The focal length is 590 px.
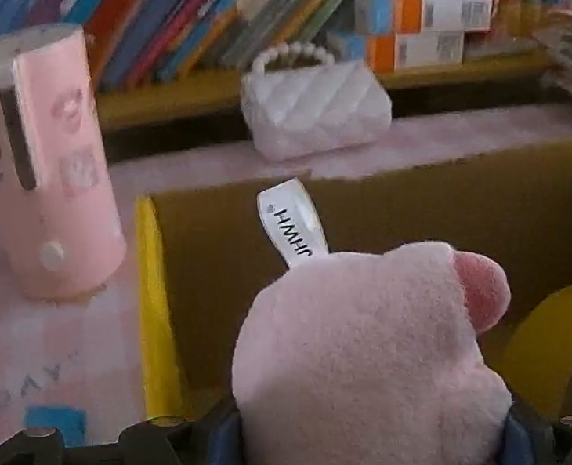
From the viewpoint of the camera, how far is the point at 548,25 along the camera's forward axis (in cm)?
62.4

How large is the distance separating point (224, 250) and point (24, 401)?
15.5 centimetres

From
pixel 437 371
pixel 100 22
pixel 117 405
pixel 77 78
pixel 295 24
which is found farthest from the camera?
pixel 295 24

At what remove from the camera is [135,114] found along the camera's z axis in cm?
54.9

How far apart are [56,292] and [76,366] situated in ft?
0.211

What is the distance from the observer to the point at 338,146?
52.0 cm

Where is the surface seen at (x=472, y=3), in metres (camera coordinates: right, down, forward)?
(0.199, -0.256, 0.589)

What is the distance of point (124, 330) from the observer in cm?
34.5

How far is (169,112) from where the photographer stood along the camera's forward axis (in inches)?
21.92

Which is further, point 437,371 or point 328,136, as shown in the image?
point 328,136

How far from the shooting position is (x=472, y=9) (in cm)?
59.2

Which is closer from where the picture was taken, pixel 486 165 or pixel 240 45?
pixel 486 165

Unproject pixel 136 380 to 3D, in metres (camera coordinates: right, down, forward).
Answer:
(-0.084, 0.080, 0.311)

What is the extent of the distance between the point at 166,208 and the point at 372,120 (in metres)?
0.312

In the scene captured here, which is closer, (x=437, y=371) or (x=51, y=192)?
(x=437, y=371)

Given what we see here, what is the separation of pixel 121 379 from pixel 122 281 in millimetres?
90

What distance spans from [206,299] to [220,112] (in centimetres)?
34.4

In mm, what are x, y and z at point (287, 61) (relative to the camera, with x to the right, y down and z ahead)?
(-2, -177, 593)

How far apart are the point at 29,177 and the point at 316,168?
0.848ft

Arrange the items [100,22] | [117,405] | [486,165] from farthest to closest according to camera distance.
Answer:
[100,22] → [117,405] → [486,165]

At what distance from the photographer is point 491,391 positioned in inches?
4.30

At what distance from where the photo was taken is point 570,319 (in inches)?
7.59

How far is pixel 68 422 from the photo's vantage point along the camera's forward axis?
0.262 meters
